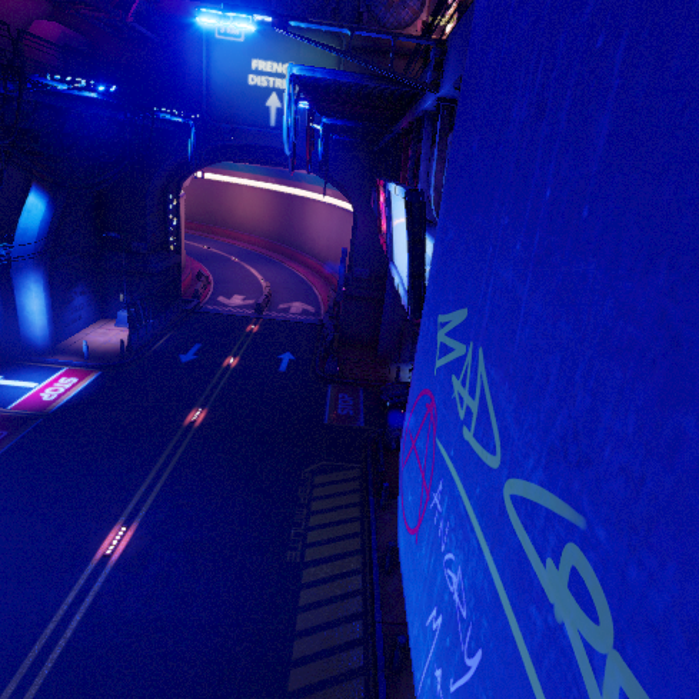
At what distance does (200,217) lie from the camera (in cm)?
6722

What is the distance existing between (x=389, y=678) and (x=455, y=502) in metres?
10.5

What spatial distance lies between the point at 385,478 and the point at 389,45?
75.6ft

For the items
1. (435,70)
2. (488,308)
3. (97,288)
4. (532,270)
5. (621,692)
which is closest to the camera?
(621,692)

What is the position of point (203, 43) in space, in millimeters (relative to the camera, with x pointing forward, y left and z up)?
(24600, 7915, 16726)

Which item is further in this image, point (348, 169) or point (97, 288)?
point (97, 288)

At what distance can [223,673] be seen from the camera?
11.1 meters

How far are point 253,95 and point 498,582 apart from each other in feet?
94.3

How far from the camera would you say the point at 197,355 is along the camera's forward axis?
90.2 ft

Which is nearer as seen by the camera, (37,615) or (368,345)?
(37,615)

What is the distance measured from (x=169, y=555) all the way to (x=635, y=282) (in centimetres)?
1544

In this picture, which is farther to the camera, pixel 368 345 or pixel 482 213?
pixel 368 345

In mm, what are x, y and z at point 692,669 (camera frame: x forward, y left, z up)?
(1096, -821, -762)

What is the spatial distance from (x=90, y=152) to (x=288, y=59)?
457 inches

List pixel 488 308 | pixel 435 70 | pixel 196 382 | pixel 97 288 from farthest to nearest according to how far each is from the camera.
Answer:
1. pixel 97 288
2. pixel 196 382
3. pixel 435 70
4. pixel 488 308

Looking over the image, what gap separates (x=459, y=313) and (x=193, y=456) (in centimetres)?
1716

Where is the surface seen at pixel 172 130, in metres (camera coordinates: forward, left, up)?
(25.92, 10.05, 12.50)

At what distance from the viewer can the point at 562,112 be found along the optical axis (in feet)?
6.70

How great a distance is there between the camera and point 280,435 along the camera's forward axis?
20.5 metres

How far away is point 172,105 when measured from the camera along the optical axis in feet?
86.9

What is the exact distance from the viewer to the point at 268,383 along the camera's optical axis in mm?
25017

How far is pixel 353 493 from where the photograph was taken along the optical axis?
17.4 metres

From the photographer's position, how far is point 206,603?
12705 mm
